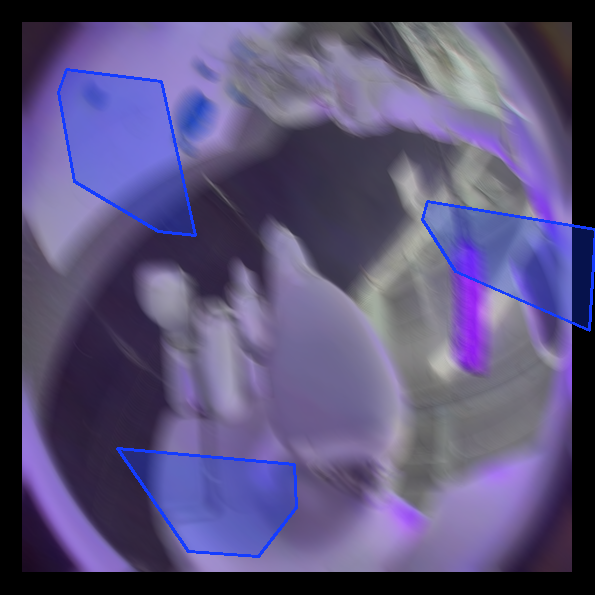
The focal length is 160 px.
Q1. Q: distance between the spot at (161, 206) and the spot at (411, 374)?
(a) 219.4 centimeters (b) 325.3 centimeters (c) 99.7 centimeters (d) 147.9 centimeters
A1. (b)

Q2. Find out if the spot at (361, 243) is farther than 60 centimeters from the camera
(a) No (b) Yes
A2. (b)

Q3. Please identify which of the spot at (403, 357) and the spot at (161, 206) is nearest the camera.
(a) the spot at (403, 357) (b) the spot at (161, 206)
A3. (b)

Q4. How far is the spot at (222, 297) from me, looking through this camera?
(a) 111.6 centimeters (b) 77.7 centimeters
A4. (b)

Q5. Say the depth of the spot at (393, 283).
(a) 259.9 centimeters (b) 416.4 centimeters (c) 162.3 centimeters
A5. (a)

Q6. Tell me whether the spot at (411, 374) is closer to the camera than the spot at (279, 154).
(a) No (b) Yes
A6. (a)

